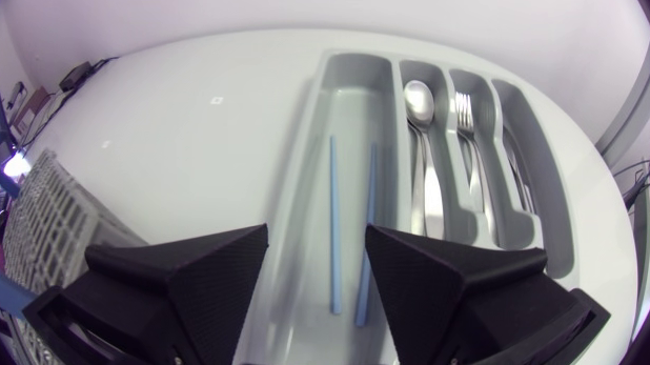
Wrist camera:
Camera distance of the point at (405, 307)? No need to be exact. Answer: 8 centimeters
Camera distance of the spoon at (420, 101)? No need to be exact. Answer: 26 centimeters
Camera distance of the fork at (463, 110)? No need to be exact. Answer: 26 centimeters
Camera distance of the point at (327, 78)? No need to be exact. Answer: 26 centimeters
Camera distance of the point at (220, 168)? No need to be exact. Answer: 25 centimeters
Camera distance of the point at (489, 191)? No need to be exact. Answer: 21 centimeters
